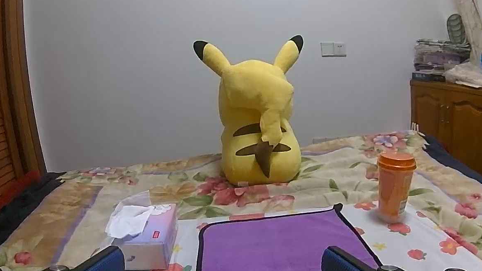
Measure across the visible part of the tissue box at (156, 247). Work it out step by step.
Real size ≈ 7.9 cm
Edge pixels: (144, 226), (167, 266)
Size in pixels = √((167 - 144)² + (266 - 226)²) = 46 px
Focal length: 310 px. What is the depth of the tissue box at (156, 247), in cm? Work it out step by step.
Distance = focal length × real size / size in pixels = 310 × 7.9 / 46 = 53.2 cm
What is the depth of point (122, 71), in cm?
172.9
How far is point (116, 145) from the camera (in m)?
1.877
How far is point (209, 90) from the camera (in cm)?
180.3
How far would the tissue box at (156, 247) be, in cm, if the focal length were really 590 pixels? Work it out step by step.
Distance = focal length × real size / size in pixels = 590 × 7.9 / 46 = 101.3 cm
